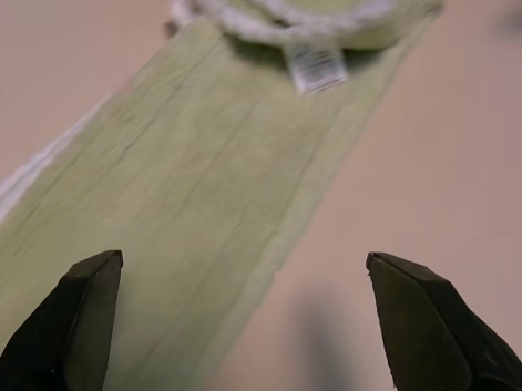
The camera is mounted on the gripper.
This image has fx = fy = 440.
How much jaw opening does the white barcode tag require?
~2.7cm

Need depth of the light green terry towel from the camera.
~18.3cm

